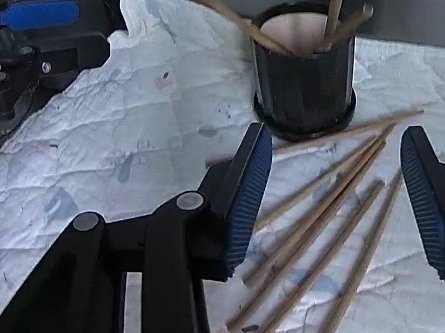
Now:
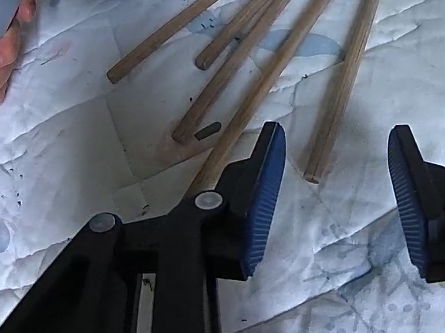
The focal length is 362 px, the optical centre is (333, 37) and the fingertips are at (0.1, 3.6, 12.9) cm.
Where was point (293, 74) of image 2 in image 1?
[307, 301]
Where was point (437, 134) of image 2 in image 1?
out of view
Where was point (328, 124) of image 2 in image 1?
out of view
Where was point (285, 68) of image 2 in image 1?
[303, 296]
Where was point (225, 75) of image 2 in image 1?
[264, 295]
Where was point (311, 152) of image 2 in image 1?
out of view
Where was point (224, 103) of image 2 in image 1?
[262, 313]
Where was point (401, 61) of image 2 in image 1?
[376, 305]
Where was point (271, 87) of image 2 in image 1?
[292, 308]
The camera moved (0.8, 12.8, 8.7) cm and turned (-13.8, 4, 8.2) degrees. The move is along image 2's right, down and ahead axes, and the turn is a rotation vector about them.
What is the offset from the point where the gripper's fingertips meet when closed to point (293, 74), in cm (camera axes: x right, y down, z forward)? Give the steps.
Match in image 1: (307, 301)
Lens distortion: too large to triangulate
Depth by eye ≈ 17.3 cm
Right of the camera = (x − centre x) × depth ÷ focal length = (293 − 333) × 17.3 ÷ 362 = -1.9 cm
Down from the camera = (y − centre y) × depth ÷ focal length = (74 − 37) × 17.3 ÷ 362 = 1.8 cm
Offset = (right, down, depth) − fingertips = (-1.9, 1.8, 17.3) − (0.1, 3.6, 12.9) = (-2.0, -1.8, 4.4) cm
Between the fingers? no
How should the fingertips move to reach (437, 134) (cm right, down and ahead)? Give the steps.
Match in image 1: out of view, so can't triangulate
Depth by eye ≈ 14.5 cm
Right of the camera ≈ 4.4 cm
Down from the camera ≈ 4.1 cm
Offset = (right, down, depth) − fingertips = (4.4, 4.1, 14.5) − (0.1, 3.6, 12.9) = (4.3, 0.5, 1.6) cm
Between the fingers? maybe
